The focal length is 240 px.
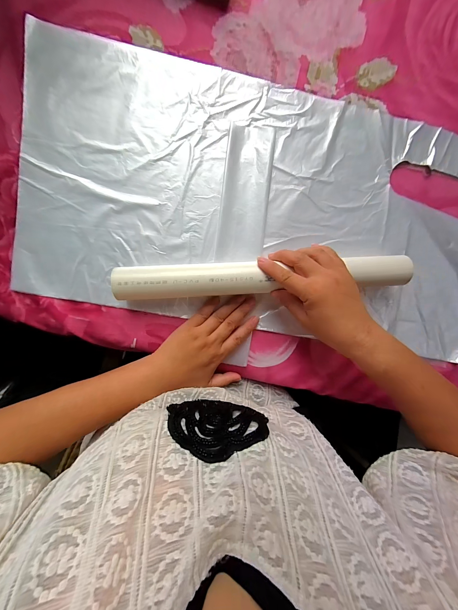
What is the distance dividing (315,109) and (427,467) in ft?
1.386

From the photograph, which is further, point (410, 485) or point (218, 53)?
point (218, 53)

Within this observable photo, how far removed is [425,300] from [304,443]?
0.261 meters

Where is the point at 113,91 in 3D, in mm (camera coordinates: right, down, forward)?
(-136, -251, 279)

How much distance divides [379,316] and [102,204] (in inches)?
15.45

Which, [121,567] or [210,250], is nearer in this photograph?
[121,567]

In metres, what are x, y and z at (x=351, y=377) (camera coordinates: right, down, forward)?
(0.177, 0.104, 0.341)

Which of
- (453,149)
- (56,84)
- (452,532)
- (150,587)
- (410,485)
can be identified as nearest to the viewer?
(150,587)

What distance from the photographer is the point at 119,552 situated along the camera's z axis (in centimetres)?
14.0

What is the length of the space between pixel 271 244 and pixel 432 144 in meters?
0.247

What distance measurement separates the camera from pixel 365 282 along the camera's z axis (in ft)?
1.053

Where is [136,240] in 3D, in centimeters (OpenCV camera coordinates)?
(-11.6, -8.1, 29.8)

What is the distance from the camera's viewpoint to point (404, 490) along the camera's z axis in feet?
0.748

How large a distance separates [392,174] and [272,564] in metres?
0.417

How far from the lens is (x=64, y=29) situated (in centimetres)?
26.2

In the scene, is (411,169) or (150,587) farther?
(411,169)

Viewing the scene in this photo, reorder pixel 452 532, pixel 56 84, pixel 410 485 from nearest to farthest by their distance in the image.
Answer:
pixel 452 532 → pixel 410 485 → pixel 56 84

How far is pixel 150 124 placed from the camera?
28.4cm

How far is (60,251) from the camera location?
29.4 centimetres

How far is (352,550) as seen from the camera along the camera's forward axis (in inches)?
6.34

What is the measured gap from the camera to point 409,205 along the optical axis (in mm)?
314

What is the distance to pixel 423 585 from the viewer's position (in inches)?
5.92

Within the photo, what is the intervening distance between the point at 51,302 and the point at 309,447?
0.349 m
